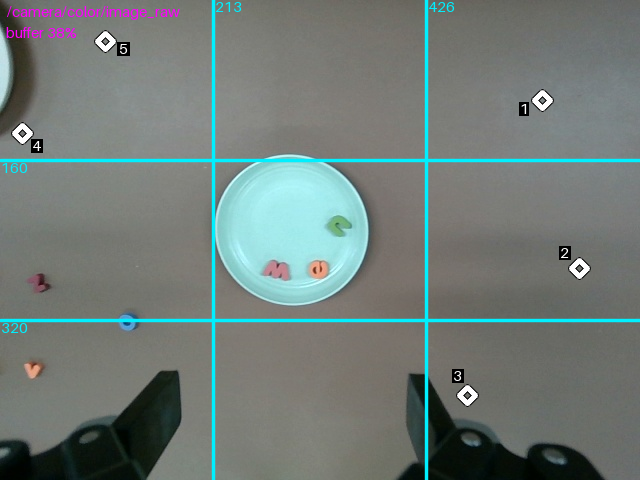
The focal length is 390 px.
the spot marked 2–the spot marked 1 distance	22.4 cm
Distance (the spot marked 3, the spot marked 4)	72.2 cm
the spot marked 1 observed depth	46.8 cm
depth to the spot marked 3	56.0 cm
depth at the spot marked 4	52.0 cm
